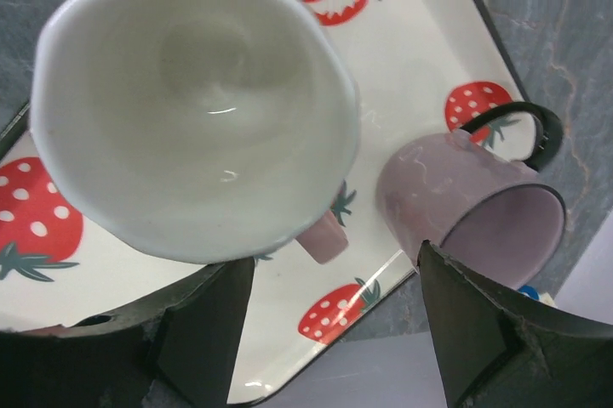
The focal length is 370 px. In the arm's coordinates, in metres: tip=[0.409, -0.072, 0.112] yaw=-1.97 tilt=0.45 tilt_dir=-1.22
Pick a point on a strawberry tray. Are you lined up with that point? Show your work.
Strawberry tray: pixel (418, 46)
Going straight down, the gripper lands at: (282, 147)
Gap right in the picture ≈ 0.088 m
Gap up in the picture ≈ 0.053 m
Picture right, in the arm's axes = (cos(yaw), sin(yaw)) = (cos(-1.97), sin(-1.97)) = (-0.389, -0.921)
Picture up, in the arm's axes = (-sin(yaw), cos(yaw)) = (0.921, -0.389)
Move = gap right × picture right + gap up × picture up = 0.088 × (-0.389, -0.921) + 0.053 × (0.921, -0.389) = (0.015, -0.102) m
Goal = tip + move = (0.409, -0.072) + (0.015, -0.102) = (0.424, -0.174) m
Length of the move = √(0.015² + (-0.102)²) = 0.103 m
Lined up (within 0.02 m)? 0.103 ≥ 0.02, so no
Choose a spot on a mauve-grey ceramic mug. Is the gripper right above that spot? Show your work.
Mauve-grey ceramic mug: pixel (466, 200)
Going straight down, the gripper lands at: (282, 147)
Gap right in the picture ≈ 0.077 m
Gap up in the picture ≈ -0.005 m
Picture right, in the arm's axes = (cos(yaw), sin(yaw)) = (cos(-1.97), sin(-1.97)) = (-0.389, -0.921)
Picture up, in the arm's axes = (-sin(yaw), cos(yaw)) = (0.921, -0.389)
Move = gap right × picture right + gap up × picture up = 0.077 × (-0.389, -0.921) + (-0.005) × (0.921, -0.389) = (-0.035, -0.069) m
Goal = tip + move = (0.409, -0.072) + (-0.035, -0.069) = (0.374, -0.141) m
Length of the move = √((-0.035)² + (-0.069)²) = 0.077 m
Lined up (within 0.02 m)? 0.077 ≥ 0.02, so no
